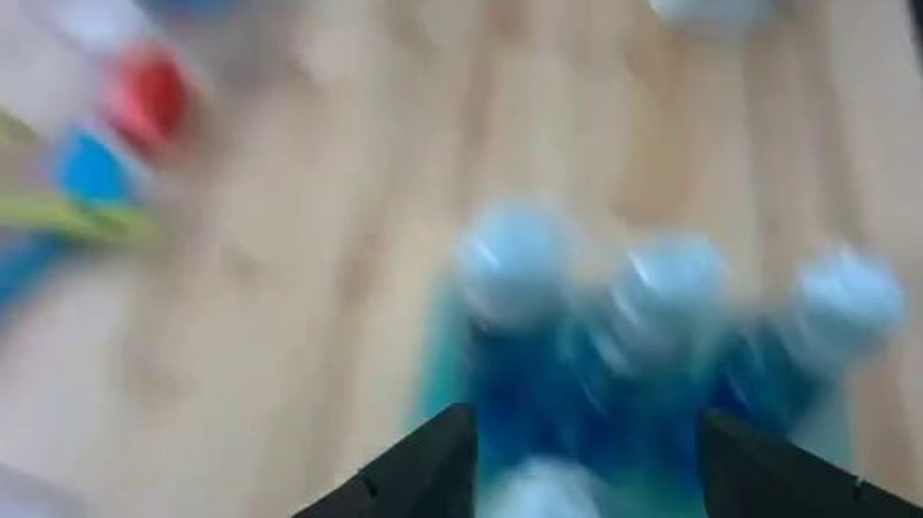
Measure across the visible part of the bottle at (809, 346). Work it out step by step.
True span: about 2.8 cm
Edges: (778, 315), (842, 378)
Span in pixels = sqrt((842 - 778)^2 + (378 - 315)^2) = 90 px
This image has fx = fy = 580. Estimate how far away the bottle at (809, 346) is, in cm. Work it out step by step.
Depth = focal length * true span / span in pixels = 580 * 2.8 / 90 = 18.0 cm
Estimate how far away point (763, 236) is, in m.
0.37
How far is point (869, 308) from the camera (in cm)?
16.3
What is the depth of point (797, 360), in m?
0.18
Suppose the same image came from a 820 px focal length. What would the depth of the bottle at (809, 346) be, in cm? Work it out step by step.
Depth = focal length * true span / span in pixels = 820 * 2.8 / 90 = 25.5 cm
